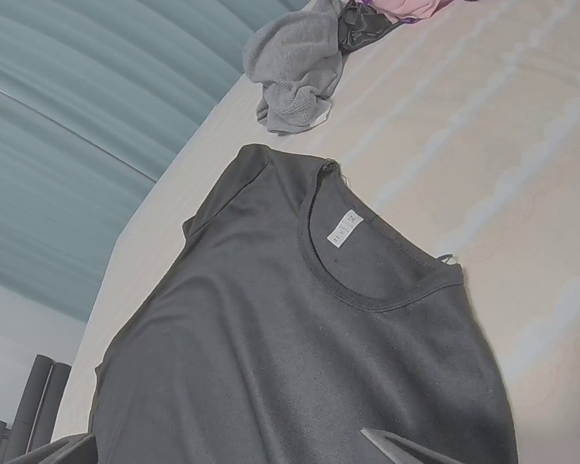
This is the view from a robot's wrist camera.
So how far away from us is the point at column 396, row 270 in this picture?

Approximately 19.3 cm

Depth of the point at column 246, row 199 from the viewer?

Approximately 38.6 cm

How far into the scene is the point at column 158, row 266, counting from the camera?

Approximately 55.3 cm

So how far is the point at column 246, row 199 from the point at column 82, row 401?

Approximately 62.7 cm

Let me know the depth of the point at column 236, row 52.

Approximately 139.4 cm

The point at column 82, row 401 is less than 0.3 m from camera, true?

No

